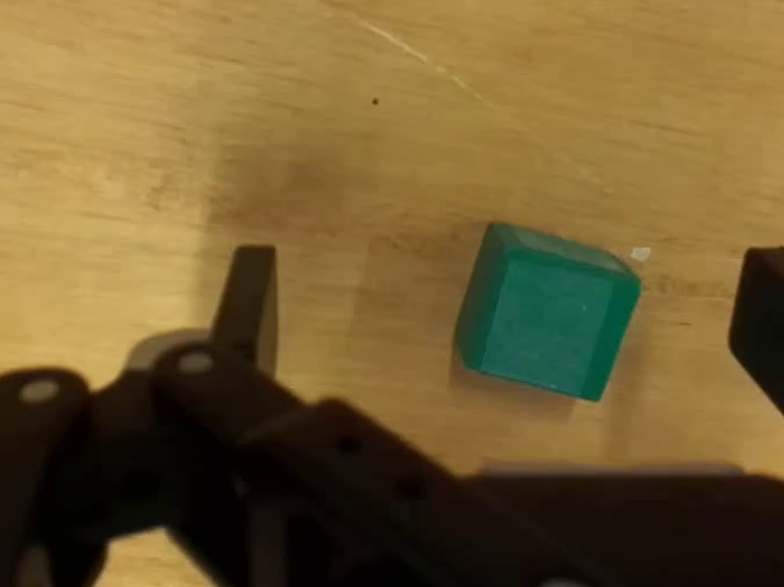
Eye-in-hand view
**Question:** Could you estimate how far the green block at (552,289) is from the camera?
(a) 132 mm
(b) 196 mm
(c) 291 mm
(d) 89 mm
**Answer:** b

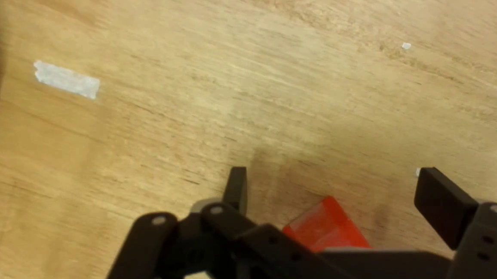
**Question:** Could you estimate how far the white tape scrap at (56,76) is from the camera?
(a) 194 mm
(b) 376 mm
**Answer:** a

